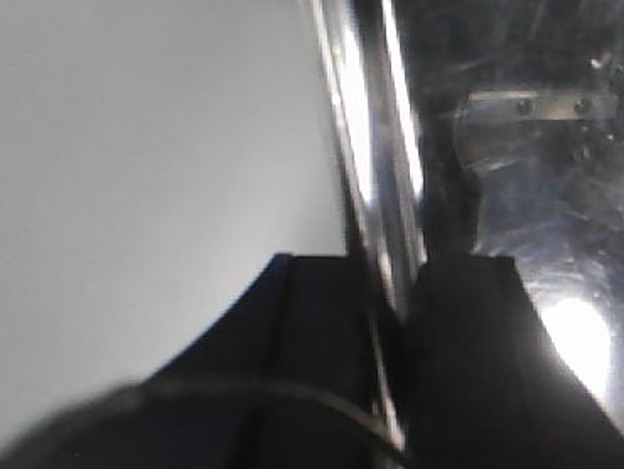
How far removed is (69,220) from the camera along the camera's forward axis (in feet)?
3.350

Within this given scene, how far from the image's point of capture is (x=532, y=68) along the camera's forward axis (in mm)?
136

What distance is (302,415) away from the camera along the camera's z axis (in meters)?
0.083

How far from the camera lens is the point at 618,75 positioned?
0.444ft

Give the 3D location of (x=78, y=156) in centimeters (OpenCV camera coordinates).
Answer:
(-27.2, -9.3, 99.7)

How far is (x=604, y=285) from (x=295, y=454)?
3.41 inches

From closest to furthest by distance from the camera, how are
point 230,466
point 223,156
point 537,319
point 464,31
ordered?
point 230,466 < point 537,319 < point 464,31 < point 223,156

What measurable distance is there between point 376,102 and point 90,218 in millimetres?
923

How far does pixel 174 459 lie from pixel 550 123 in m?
0.092

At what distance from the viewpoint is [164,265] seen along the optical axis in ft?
3.354

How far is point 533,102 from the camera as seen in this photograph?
0.137 metres

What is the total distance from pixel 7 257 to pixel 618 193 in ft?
3.231

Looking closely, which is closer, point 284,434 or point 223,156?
point 284,434

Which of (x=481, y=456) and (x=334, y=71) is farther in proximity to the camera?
(x=334, y=71)

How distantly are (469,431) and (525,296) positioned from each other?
1.16 inches

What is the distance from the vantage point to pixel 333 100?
0.410ft

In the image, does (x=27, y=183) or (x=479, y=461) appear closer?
(x=479, y=461)

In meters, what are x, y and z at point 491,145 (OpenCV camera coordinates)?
(0.031, -0.015, 0.140)

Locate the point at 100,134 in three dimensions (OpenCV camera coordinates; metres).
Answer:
(-0.241, -0.116, 0.970)

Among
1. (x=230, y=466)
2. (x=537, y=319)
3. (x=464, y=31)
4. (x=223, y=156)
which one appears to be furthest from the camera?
(x=223, y=156)

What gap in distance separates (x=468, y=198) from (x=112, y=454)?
0.286 ft

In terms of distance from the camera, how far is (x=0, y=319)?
1.031 metres

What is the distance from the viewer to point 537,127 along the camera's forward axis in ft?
0.454
